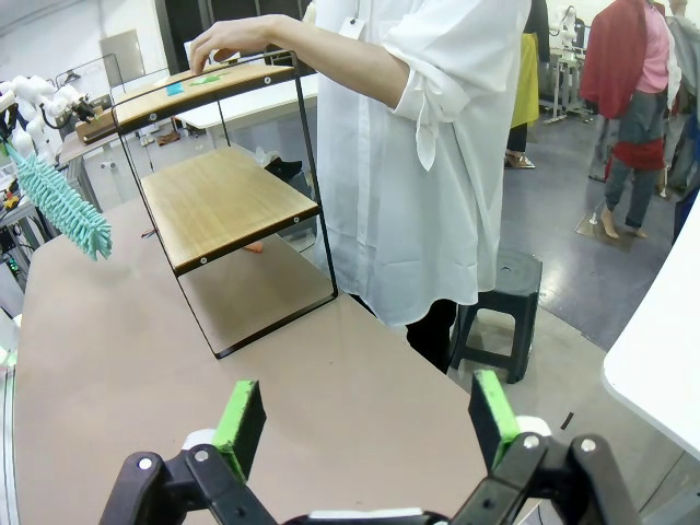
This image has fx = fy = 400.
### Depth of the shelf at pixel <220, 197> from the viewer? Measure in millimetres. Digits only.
572

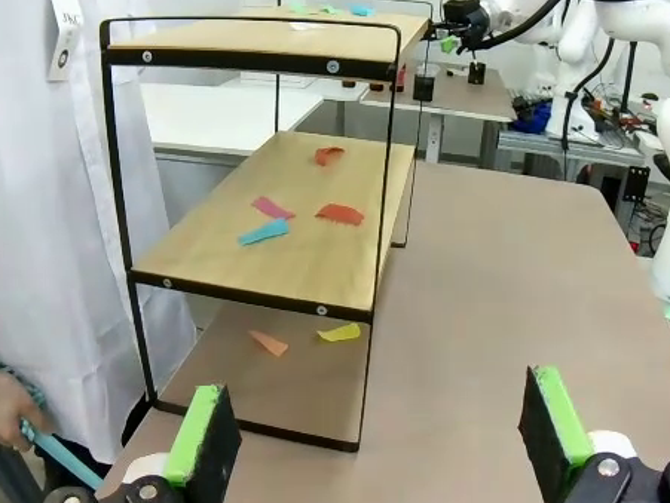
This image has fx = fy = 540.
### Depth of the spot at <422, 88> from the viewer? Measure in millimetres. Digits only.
2088

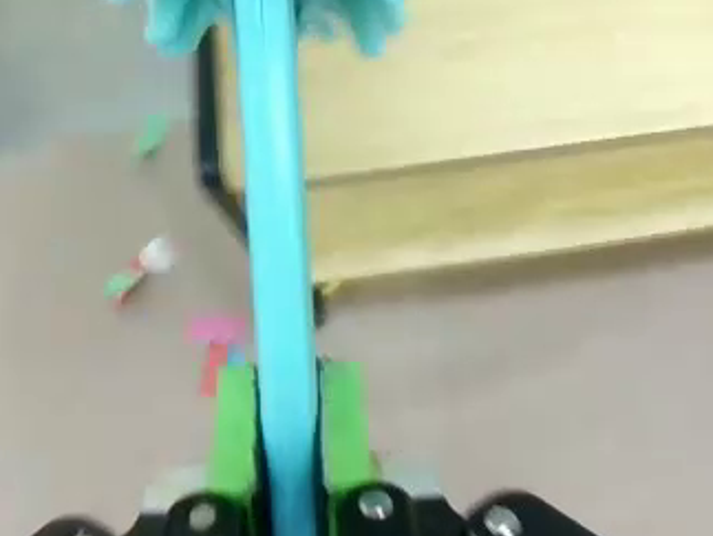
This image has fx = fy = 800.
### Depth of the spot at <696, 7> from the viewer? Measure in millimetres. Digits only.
325

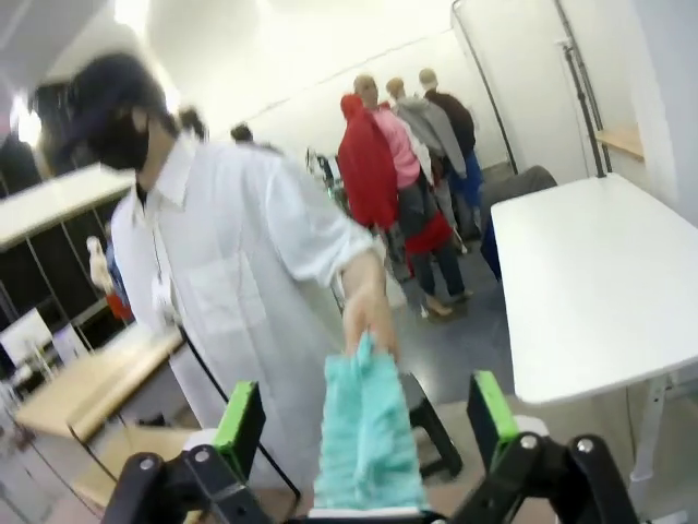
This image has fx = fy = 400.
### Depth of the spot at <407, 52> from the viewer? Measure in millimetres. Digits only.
4292

